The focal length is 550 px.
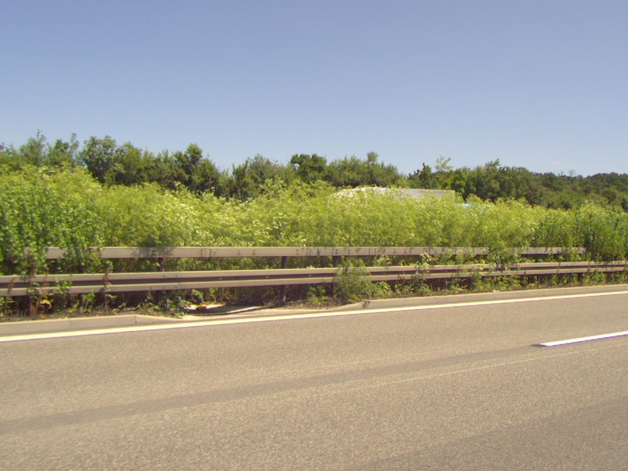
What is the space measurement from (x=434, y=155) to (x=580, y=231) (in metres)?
33.3

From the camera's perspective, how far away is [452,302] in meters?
12.1

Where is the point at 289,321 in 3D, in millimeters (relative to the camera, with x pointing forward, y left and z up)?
(9115, 419, -1374)

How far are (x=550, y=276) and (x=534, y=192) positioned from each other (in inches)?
1811

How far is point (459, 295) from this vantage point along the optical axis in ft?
42.7

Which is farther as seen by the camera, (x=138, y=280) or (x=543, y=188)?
(x=543, y=188)

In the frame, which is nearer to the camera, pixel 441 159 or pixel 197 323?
pixel 197 323

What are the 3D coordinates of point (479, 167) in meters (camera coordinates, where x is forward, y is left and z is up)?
(52.78, -15.82, 6.28)

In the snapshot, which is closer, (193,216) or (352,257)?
(193,216)

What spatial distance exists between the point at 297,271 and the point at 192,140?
93.2ft

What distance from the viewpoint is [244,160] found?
38.6 meters

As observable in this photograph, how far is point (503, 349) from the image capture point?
23.7ft

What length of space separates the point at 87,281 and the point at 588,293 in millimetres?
12238

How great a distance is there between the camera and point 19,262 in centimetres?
836

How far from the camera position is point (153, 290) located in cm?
983

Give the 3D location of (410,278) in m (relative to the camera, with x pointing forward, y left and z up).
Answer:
(12.93, -2.27, -0.96)

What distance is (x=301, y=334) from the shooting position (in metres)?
7.85

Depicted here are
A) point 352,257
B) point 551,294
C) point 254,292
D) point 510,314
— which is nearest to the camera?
point 510,314

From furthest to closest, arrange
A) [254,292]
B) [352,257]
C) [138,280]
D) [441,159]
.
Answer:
[441,159] → [352,257] → [254,292] → [138,280]

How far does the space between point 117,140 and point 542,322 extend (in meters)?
31.3

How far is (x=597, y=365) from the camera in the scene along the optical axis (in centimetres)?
640

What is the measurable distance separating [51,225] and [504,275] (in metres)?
11.1

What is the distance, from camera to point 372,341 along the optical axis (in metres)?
7.64
